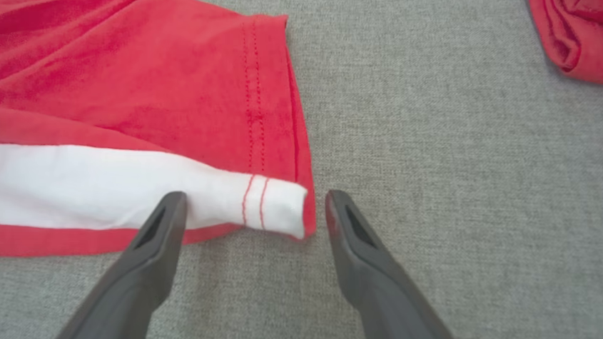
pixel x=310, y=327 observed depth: 11.4cm
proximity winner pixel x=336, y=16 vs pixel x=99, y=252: Pixel x=99, y=252
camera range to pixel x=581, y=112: 14.2cm
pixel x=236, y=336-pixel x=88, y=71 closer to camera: Pixel x=236, y=336
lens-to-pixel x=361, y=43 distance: 16.6cm
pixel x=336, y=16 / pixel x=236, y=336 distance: 15.1cm
